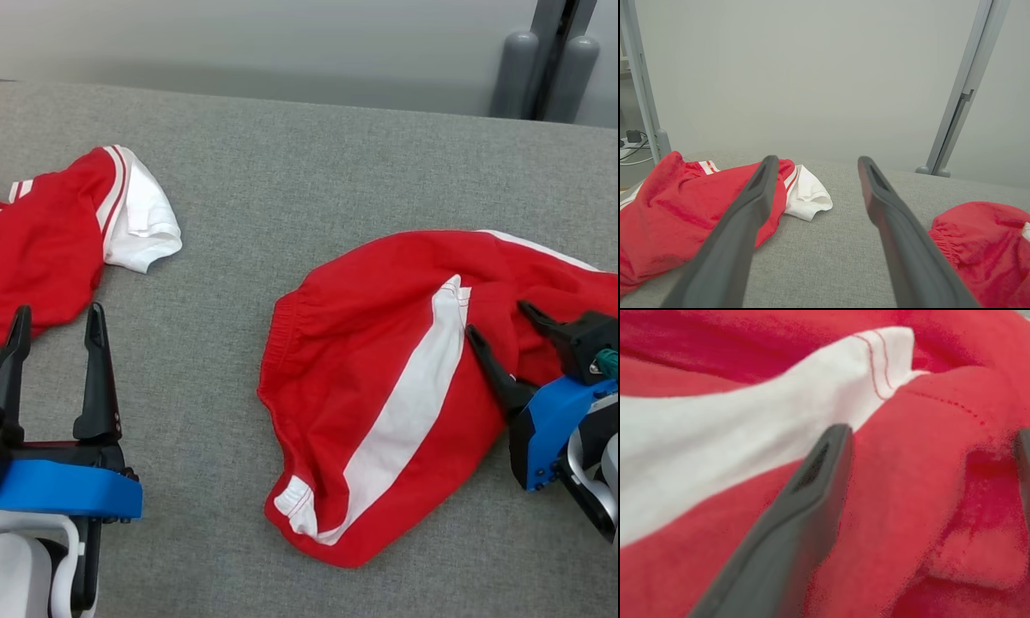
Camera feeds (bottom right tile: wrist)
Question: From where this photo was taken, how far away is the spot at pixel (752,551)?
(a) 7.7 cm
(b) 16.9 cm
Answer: a

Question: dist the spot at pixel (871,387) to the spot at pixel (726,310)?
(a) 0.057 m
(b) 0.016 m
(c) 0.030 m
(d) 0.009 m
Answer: a

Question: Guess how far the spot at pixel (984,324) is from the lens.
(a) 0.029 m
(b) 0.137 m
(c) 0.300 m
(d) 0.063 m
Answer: b

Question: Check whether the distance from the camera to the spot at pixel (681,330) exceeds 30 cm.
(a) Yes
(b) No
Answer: b

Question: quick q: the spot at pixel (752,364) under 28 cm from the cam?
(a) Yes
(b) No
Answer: a

